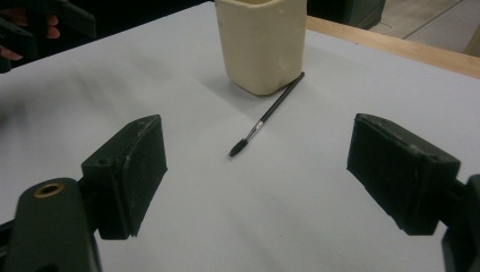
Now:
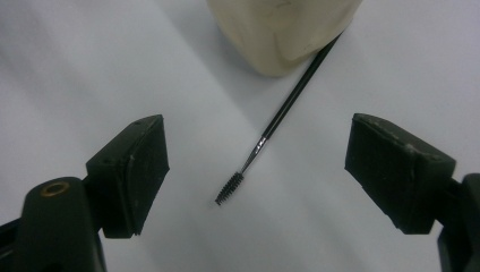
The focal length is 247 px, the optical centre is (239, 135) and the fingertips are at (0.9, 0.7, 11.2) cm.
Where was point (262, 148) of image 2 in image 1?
[260, 130]
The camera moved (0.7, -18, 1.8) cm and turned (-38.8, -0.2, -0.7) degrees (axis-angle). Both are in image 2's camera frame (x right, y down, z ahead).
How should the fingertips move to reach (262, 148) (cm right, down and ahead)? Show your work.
In image 1: (260, 130)
Lens distortion: small
With the camera's turn undone = (260, 130) rotated by (38.8, 0.2, 0.7) degrees = (269, -72)
Shift in y = -72 − 148 = -220 px
Pixels from centre = -72 − 135 = -207 px
Depth = (focal length × move down − pixels from centre × move ahead) / shift = (247 × (-18) − (-207) × 1.8) / (-220) = (-4446 − (-372.6)) / (-220) = -4073.4 / (-220) = 18.5 cm
Right of the camera = (x − centre x) × depth / focal length = (262 − 239) × 18.5 / 247 = 1.7 cm
Down from the camera = (y − centre y) × depth / focal length = (148 − 135) × 18.5 / 247 = 1.0 cm
From the fingertips = (right, down, depth) − fingertips = (1.7, 1.0, 18.5) − (0.9, 0.7, 11.2) = (0.8, 0.3, 7.3) cm
Is that point where the fingertips would close? no
